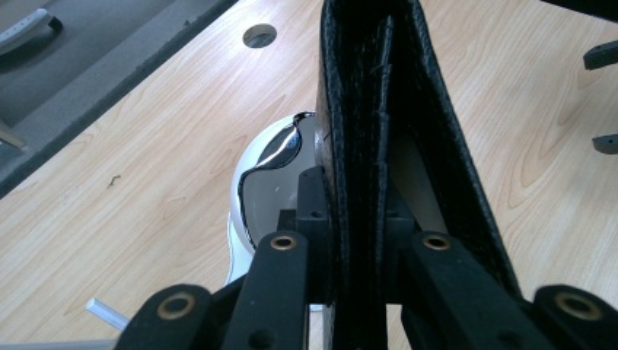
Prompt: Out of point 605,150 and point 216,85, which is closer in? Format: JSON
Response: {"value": "point 605,150"}

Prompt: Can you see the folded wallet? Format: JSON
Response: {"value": true}

